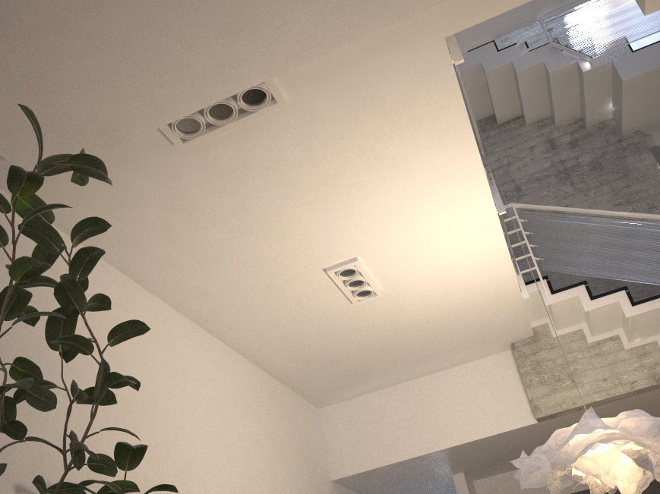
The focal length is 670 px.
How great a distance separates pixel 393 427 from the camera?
23.2 feet

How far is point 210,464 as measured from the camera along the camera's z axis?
15.7 ft

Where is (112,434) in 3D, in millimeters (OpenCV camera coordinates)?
(-1264, 1086, 3845)

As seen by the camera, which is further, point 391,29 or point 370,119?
point 370,119

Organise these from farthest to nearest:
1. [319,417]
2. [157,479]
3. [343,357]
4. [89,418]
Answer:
[319,417]
[343,357]
[157,479]
[89,418]

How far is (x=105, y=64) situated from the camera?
3047 mm

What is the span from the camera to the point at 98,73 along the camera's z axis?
308 centimetres

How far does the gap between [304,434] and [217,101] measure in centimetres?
434

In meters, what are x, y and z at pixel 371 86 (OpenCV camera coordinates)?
(0.22, -0.84, 3.60)

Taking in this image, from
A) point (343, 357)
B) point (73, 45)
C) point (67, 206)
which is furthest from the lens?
point (343, 357)

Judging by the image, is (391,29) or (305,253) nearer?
(391,29)

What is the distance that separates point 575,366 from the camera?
6506 millimetres

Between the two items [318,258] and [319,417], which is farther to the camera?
[319,417]

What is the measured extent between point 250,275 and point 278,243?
16.4 inches

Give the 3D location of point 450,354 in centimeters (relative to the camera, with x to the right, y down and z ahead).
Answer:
(124, 111, 684)

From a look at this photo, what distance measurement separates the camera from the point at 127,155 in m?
3.70

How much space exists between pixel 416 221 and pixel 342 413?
11.0 ft

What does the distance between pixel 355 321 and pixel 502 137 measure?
349cm

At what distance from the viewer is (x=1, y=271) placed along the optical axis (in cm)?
350

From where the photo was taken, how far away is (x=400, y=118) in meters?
3.84

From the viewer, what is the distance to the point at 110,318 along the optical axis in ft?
14.0

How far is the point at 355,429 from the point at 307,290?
261 cm

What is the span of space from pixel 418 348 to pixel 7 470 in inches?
167
